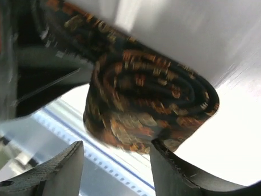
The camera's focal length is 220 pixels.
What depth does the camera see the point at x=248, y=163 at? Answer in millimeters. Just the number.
191

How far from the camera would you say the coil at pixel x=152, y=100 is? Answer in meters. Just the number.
0.144

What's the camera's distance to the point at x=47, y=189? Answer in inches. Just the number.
3.0

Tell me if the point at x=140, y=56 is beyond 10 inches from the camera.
No

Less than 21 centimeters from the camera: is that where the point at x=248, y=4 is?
Yes

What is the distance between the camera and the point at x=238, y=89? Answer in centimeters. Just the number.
14.6

